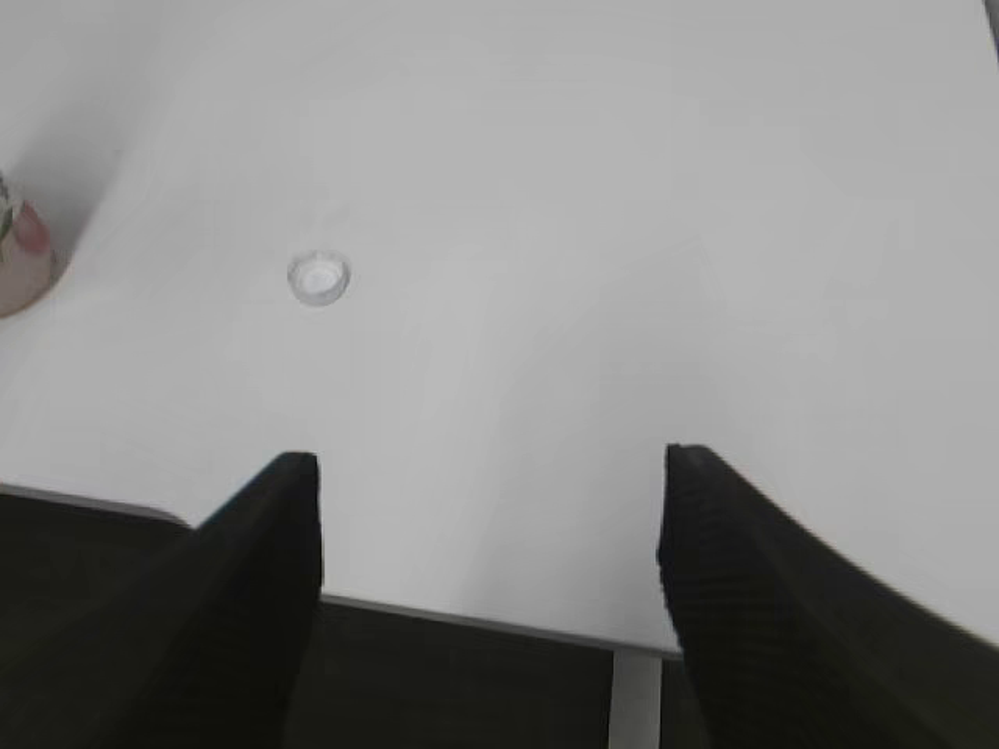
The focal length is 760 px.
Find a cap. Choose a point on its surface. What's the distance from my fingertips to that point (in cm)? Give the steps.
Where the fingertips would meet: at (495, 507), depth ≈ 12.1 cm
Cap: at (319, 278), depth ≈ 39.9 cm
Ahead = object depth - fingertip depth = 39.9 - 12.1 = 27.8 cm
Right of the fingertips ≈ -9.5 cm
Down from the fingertips ≈ -6.1 cm
Straight-line distance = √(ahead² + right² + down²) = √(27.8² + (-9.5)² + (-6.1)²) = 30.0 cm
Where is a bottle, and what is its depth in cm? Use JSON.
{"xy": [24, 250], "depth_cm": 36.5}
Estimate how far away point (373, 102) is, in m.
0.461
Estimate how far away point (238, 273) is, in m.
0.398
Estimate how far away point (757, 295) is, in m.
0.407
